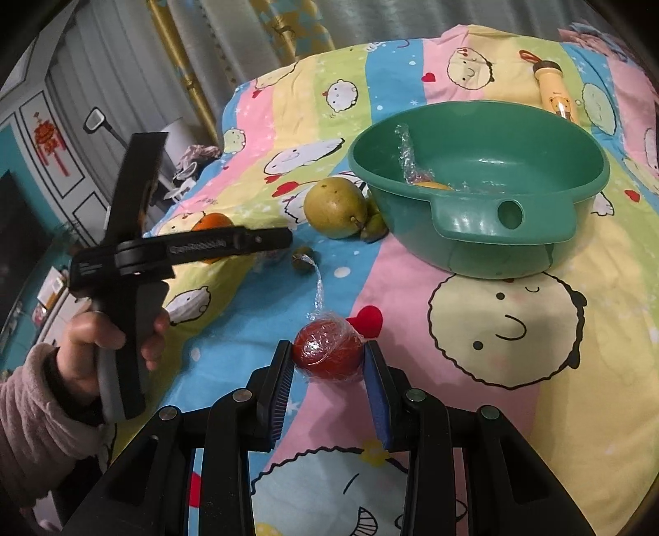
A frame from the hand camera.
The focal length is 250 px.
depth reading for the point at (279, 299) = 20.1 centimeters
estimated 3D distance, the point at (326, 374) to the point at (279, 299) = 10.2 centimeters
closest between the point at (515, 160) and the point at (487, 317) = The point at (487, 317)
